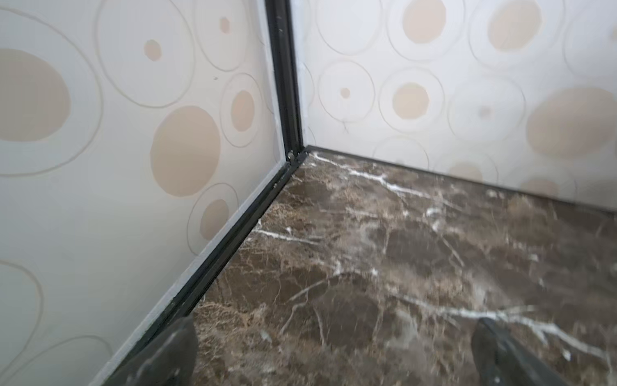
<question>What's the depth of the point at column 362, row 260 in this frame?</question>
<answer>13.1 inches</answer>
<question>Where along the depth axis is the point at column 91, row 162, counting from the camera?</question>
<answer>10.1 inches</answer>
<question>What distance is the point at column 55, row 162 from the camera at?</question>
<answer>9.2 inches</answer>
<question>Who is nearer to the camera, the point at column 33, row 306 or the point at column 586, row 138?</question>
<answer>the point at column 33, row 306</answer>
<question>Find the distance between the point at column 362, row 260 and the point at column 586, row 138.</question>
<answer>14.2 inches</answer>
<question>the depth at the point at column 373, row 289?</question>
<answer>12.0 inches</answer>
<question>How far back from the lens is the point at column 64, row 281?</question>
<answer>10.4 inches</answer>
